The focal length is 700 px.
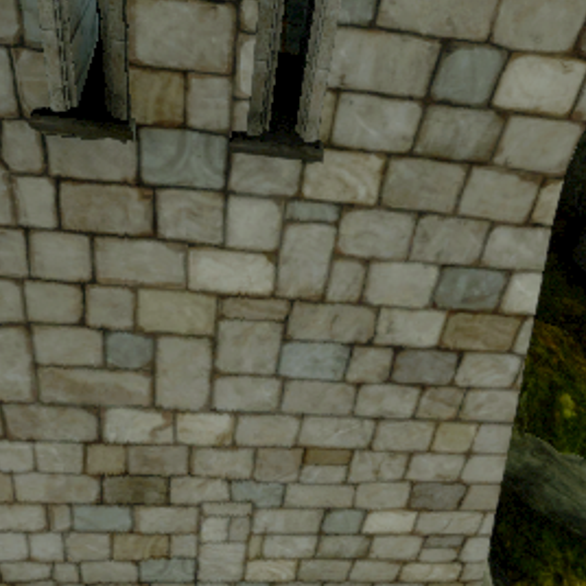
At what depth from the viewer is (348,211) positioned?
3992 millimetres

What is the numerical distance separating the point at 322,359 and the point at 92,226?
169cm

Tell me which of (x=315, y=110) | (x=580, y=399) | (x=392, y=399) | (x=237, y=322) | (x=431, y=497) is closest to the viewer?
(x=315, y=110)

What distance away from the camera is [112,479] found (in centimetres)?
544

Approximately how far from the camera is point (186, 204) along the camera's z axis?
13.0 ft

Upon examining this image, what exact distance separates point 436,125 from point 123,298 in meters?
2.12

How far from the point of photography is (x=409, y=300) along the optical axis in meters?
4.42

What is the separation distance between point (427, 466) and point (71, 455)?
2.62 m

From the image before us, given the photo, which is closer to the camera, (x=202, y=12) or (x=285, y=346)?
(x=202, y=12)

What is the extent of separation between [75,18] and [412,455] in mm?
3792

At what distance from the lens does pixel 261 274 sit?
14.0 feet

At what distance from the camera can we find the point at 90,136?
12.1 ft

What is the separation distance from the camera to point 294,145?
366 centimetres

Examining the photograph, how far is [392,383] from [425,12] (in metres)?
2.62

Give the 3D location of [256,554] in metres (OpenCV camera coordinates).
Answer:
(-0.26, 2.18, 6.15)

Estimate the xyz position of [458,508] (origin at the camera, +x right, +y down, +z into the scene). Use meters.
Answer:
(1.40, 1.77, 5.83)

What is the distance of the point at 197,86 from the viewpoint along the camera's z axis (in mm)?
3468

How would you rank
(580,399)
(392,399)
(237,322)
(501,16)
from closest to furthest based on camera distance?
(501,16), (237,322), (392,399), (580,399)

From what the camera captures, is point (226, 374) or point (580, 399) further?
point (580, 399)

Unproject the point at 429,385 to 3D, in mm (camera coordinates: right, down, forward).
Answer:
(989, 644, 4915)

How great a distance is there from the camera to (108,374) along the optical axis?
4762 millimetres

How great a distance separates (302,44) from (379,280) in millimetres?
1486
